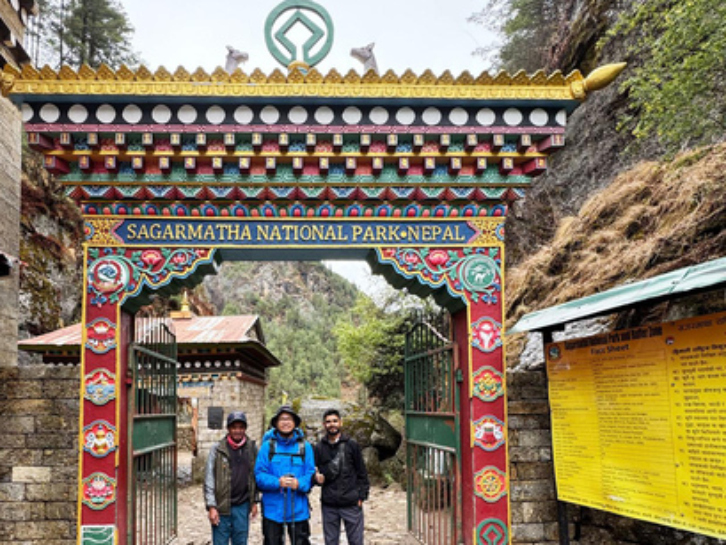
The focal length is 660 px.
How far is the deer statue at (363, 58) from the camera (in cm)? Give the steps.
Opposite edges: (368, 43), (368, 72)
True span ~ 25.4 cm
Span in the image = 72 - 43 = 29 px
Depth = focal length * true span / span in the image = 660 * 25.4 / 29 = 578.1 cm
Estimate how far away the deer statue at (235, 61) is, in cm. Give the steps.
Opposite edges: (231, 45), (231, 73)
True span ~ 24.5 cm
Span in the image = 73 - 45 = 28 px
Depth = focal length * true span / span in the image = 660 * 24.5 / 28 = 577.5 cm
